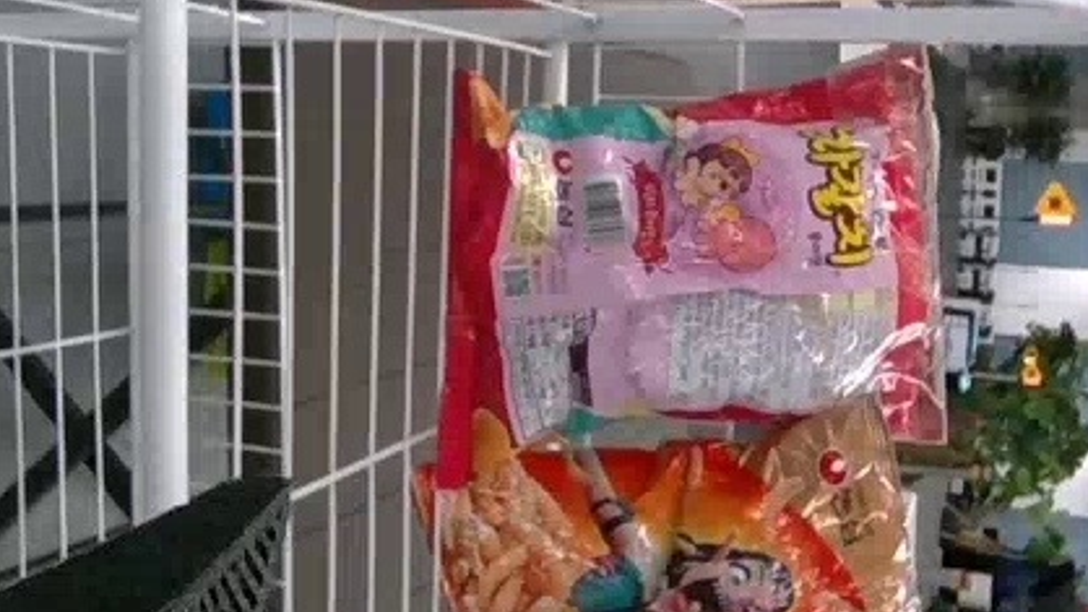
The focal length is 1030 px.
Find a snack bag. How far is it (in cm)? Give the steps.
Pixel: (683, 587)
Endpoints: (450, 600), (910, 542)
Span in pixels = sqrt((910 - 450)**2 + (600 - 542)**2) = 464 px
Physical span ~ 20.2 cm
Depth = focal length * physical span / span in pixels = 1030 * 20.2 / 464 = 44.8 cm
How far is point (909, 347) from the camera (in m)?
0.456
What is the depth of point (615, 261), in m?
0.408
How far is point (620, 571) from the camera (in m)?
0.445
